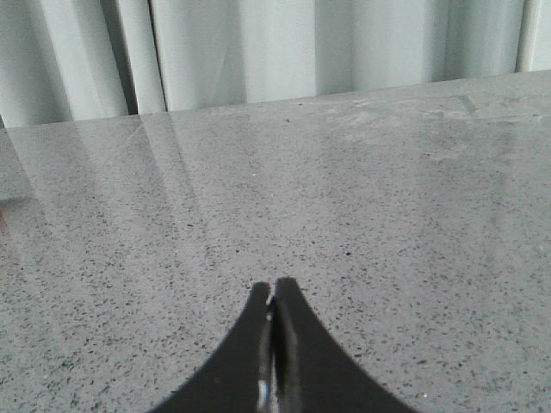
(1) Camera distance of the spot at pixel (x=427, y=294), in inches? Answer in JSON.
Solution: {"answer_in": 9.1}
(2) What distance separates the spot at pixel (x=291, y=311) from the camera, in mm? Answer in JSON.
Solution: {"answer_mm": 93}
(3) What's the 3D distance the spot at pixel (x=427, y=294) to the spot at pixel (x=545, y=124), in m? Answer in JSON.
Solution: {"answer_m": 0.312}
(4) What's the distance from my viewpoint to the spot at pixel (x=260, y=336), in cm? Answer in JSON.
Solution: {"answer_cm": 8.4}
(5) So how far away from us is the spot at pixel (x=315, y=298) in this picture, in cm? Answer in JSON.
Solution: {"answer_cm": 23.8}
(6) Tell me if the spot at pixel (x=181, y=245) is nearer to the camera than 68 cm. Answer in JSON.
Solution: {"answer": true}
